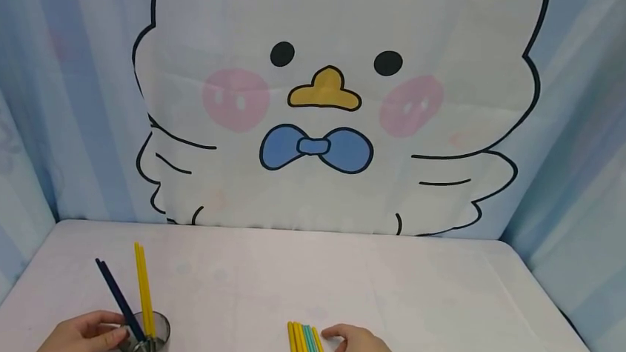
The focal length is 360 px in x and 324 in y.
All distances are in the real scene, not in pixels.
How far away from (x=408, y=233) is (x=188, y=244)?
0.477 m

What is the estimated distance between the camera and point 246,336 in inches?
22.45

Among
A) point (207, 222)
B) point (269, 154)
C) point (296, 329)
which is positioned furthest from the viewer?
point (207, 222)

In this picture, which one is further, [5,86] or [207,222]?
[207,222]

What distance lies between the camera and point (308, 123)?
0.659 meters

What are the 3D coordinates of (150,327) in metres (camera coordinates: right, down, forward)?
(-0.237, 0.246, 0.491)

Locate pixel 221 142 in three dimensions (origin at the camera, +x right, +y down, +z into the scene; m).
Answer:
(-0.165, -0.068, 0.638)

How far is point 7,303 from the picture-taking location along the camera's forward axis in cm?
51.5

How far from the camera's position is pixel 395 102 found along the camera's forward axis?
0.630 meters

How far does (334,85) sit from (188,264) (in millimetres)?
449

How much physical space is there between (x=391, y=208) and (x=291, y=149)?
26.7 cm

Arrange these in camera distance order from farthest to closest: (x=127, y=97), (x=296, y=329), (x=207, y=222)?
(x=207, y=222)
(x=296, y=329)
(x=127, y=97)

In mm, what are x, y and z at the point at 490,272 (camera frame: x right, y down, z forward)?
(350, 213, 779)

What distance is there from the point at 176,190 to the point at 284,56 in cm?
35.7

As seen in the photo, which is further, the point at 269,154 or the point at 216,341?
the point at 269,154

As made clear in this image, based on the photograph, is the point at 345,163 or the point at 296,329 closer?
the point at 296,329

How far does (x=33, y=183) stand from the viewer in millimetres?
594

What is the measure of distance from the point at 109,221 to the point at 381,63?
0.631 m

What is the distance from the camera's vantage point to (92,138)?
0.563m

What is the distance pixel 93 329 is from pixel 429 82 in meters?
0.665

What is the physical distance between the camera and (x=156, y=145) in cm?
63.8

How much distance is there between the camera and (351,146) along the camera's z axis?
26.89 inches

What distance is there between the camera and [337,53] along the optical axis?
589 millimetres
